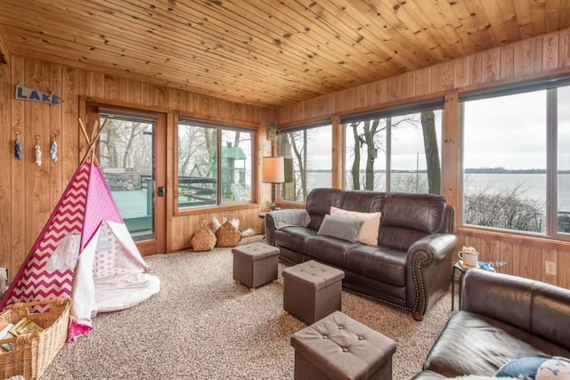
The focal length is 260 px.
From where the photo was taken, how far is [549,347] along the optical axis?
4.16ft

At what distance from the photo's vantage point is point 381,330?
84.3 inches

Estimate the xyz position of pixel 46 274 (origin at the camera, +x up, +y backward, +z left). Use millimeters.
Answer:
(-720, -2256, 2029)

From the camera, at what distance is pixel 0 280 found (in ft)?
7.94

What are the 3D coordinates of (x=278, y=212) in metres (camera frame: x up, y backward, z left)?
(-0.33, -3.87, 0.10)

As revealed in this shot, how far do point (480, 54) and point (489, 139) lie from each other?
96cm

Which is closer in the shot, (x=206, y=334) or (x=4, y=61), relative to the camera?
(x=206, y=334)

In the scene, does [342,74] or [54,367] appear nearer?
[54,367]

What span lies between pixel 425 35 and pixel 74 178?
12.3 feet

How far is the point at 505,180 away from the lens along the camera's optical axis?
3035mm

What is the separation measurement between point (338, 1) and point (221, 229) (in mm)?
3624

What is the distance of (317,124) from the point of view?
4.86 m

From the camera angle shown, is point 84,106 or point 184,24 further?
point 84,106

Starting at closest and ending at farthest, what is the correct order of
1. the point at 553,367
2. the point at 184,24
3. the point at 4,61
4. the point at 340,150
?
the point at 553,367 → the point at 184,24 → the point at 4,61 → the point at 340,150

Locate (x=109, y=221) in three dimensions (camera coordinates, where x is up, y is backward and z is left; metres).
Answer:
(-0.33, -2.77, 1.83)

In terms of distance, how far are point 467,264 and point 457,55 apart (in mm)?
2388

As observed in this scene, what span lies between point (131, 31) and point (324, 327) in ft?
10.0

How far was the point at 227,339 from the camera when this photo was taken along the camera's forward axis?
2023 millimetres

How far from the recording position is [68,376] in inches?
65.0

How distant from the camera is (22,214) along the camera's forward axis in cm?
310

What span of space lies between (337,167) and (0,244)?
4.49 meters

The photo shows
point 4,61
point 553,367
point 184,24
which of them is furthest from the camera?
point 4,61

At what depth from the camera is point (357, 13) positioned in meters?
2.32
